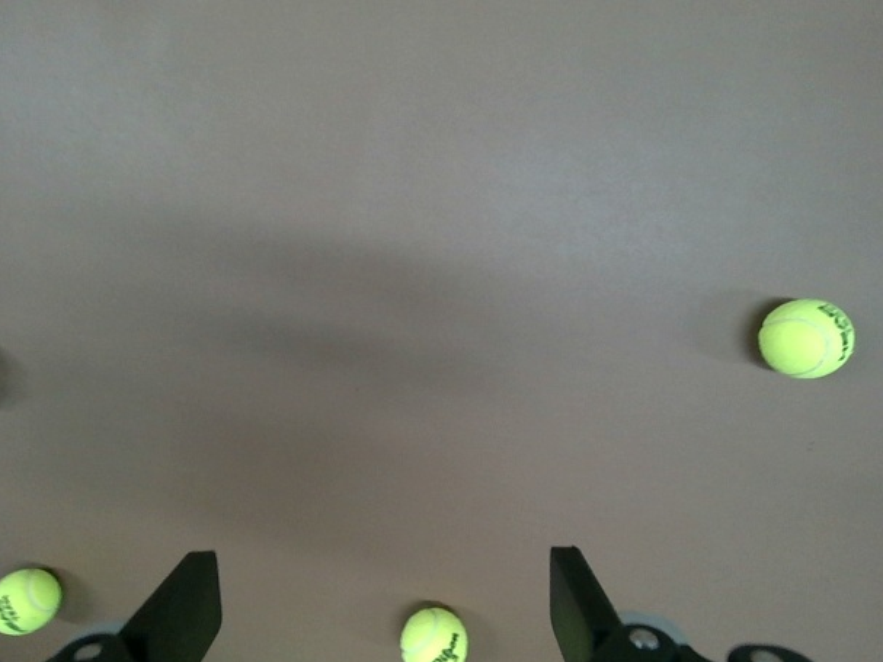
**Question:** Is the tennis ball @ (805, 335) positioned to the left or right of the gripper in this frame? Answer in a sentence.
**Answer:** To reach the tennis ball @ (805, 335), the hand has to go right.

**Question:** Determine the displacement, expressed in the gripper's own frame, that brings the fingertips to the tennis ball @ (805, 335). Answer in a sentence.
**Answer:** The fingertips will meet the tennis ball @ (805, 335) after a gripper-frame move of 32.1 cm to the right, 3.9 cm up and 28.8 cm forward.

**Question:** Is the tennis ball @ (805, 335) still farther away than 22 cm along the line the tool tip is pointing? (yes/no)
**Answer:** yes

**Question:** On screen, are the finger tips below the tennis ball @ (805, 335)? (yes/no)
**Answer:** Yes.

